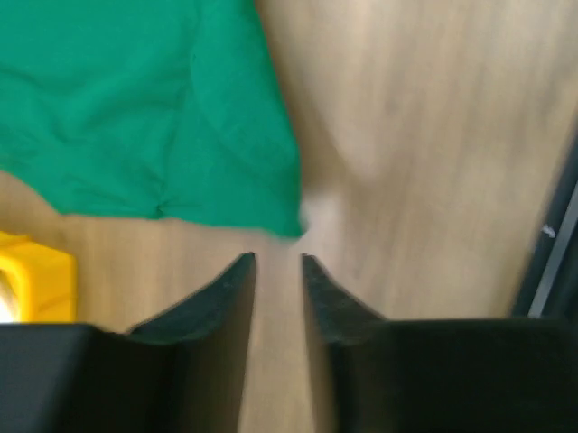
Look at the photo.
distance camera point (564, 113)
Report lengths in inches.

8.0

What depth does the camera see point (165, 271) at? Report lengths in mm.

313

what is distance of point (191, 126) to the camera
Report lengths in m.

0.271

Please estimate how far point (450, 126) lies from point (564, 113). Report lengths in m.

0.061

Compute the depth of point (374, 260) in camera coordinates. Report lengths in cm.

25.3

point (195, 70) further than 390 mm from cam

No

